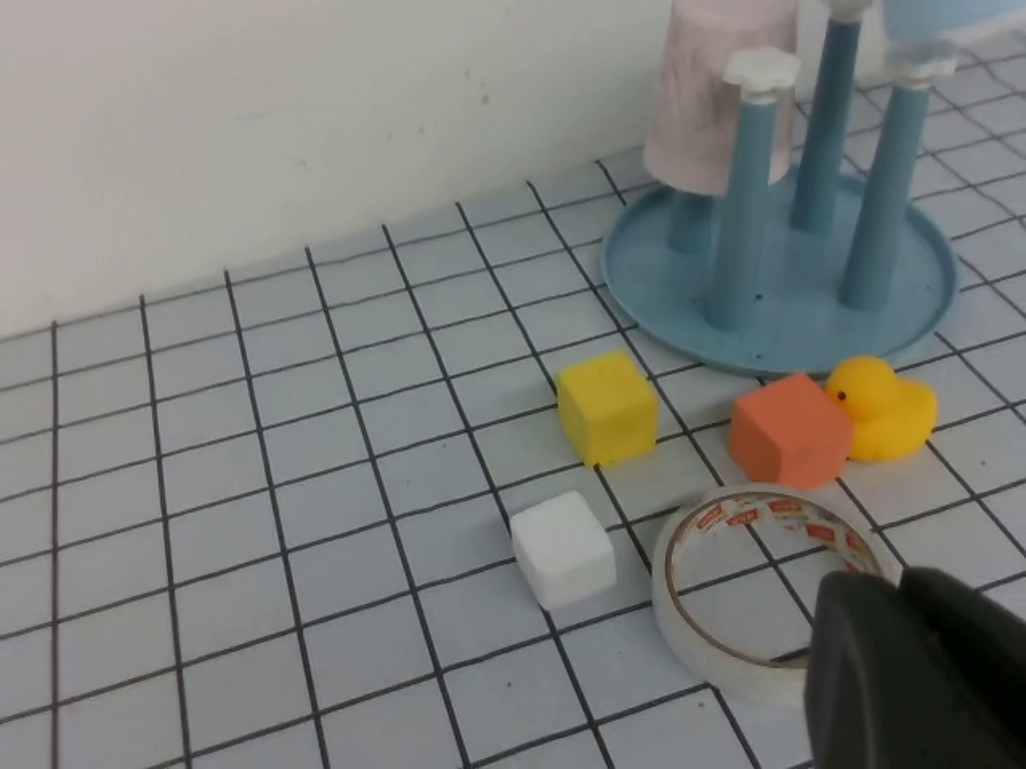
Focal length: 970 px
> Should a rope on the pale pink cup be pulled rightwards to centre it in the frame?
no
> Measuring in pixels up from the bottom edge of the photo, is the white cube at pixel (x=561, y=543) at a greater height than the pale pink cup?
no
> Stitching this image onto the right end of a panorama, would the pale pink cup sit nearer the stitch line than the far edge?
no
